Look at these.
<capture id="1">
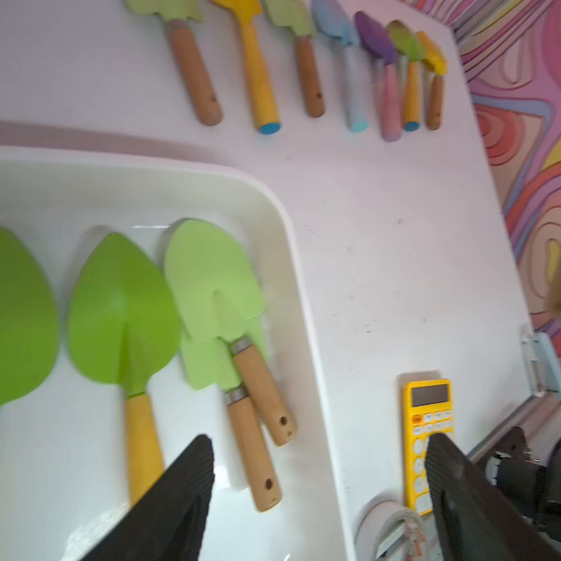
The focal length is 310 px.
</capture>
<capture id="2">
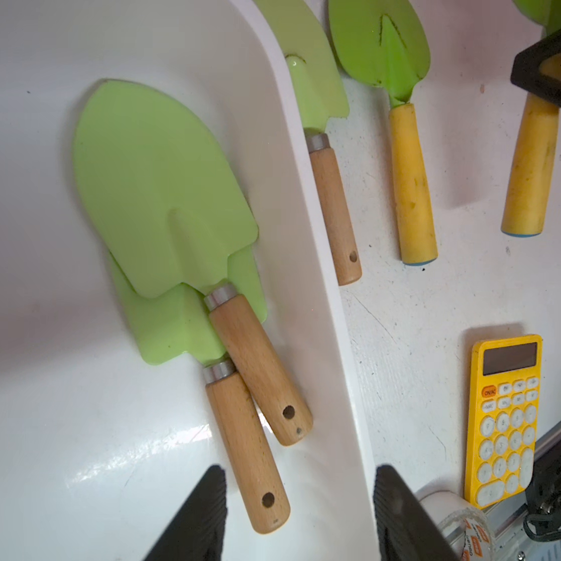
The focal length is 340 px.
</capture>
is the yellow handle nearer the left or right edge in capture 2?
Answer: right
